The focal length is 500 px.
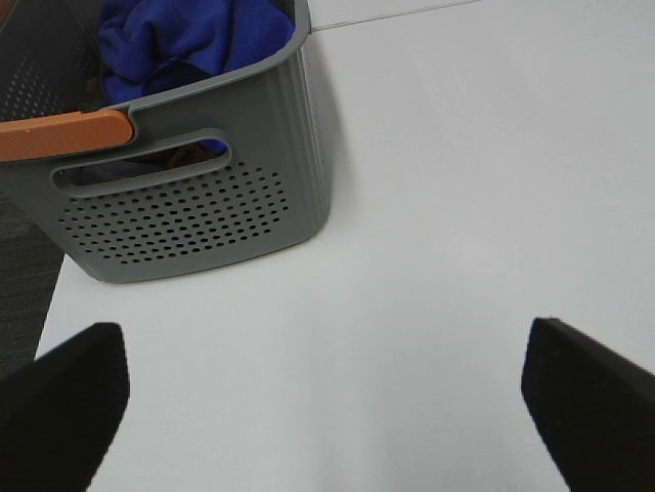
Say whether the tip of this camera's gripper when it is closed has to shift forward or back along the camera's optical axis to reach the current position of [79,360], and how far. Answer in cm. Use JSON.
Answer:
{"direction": "back", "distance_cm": 2.3}

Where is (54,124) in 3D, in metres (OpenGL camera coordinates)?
(-0.157, 0.057, -0.296)

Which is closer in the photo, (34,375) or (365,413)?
(34,375)

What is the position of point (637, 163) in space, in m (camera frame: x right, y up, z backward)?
(0.283, 0.055, -0.464)

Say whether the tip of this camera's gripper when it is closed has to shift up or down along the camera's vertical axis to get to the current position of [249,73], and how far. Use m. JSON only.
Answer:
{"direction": "up", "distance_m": 0.120}

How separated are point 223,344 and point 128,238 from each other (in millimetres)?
112

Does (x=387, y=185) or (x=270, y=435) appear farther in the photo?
(x=387, y=185)

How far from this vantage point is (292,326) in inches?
15.88

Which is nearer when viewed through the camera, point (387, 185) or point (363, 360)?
point (363, 360)

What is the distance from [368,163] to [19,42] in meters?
0.34

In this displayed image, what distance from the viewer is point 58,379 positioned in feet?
0.30

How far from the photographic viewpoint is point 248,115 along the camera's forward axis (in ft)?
1.07

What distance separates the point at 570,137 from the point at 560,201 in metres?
0.09

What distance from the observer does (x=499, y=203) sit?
456 mm

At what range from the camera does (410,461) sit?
329mm

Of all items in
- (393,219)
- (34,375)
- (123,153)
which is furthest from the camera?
(393,219)

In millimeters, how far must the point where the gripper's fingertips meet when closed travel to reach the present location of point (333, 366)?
267

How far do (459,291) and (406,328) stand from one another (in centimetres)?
5.3

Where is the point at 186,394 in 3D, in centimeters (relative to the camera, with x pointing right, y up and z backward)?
(-10.4, -12.7, -38.0)

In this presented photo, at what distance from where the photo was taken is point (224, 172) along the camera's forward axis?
360 mm

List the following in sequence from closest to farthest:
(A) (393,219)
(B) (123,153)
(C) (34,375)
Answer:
(C) (34,375), (B) (123,153), (A) (393,219)

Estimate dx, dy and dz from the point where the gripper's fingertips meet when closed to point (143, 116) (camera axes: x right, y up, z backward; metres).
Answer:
(-0.109, 0.096, -0.184)

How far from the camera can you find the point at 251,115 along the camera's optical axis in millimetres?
327

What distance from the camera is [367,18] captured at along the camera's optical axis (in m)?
0.69

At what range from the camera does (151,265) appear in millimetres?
427

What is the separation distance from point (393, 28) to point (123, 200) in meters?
0.46

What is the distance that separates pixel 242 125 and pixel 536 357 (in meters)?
0.26
